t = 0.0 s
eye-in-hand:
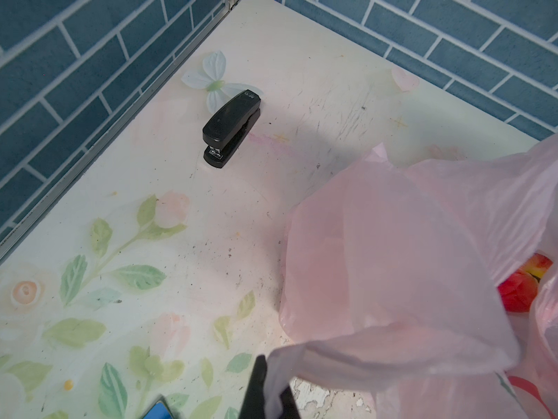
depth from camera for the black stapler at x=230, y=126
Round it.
about 29 cm
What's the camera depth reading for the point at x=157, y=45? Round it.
about 38 cm
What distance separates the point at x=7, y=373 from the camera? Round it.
about 19 cm
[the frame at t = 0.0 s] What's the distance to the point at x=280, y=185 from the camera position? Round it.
about 32 cm
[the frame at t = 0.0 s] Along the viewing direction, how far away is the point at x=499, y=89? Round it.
about 45 cm
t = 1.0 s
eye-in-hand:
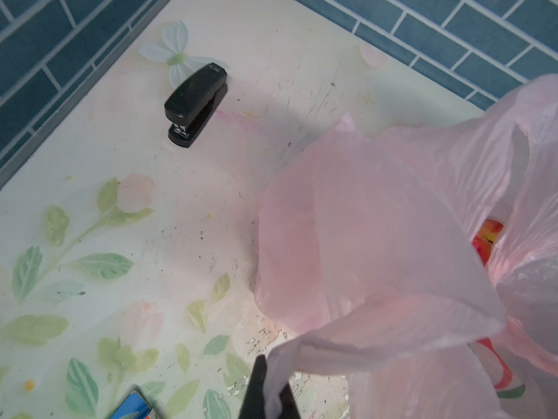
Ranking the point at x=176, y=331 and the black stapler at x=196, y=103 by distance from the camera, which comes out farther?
the black stapler at x=196, y=103
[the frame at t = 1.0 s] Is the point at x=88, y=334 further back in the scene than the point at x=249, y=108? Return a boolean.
false
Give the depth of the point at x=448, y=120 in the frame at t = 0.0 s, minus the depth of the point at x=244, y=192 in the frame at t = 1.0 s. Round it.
13 cm
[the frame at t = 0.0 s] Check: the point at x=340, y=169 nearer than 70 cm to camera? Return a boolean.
true
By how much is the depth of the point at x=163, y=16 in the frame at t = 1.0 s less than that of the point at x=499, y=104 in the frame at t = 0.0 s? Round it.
10 cm
